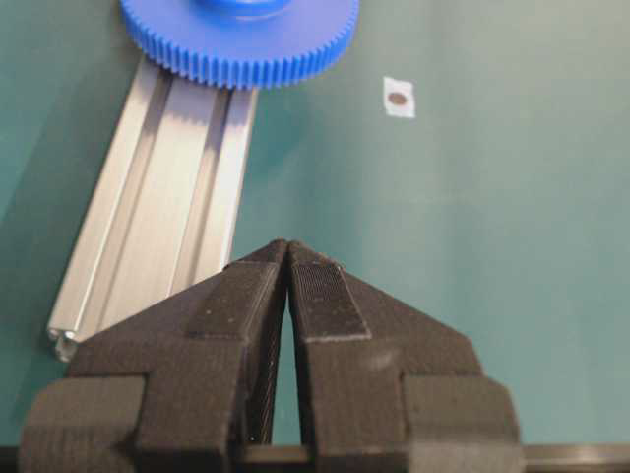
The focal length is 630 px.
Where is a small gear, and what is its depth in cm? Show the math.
Location: (221, 43)
Opposite edges: (137, 44), (348, 44)
Apparent size = 348 − 137 = 211 px
True size ≈ 11.3 cm
Distance from the camera = focal length × true size ÷ apparent size = 630 × 11.3 ÷ 211 = 33.7 cm
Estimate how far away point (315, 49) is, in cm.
32.0
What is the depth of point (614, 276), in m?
0.334
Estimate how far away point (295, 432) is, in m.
0.268
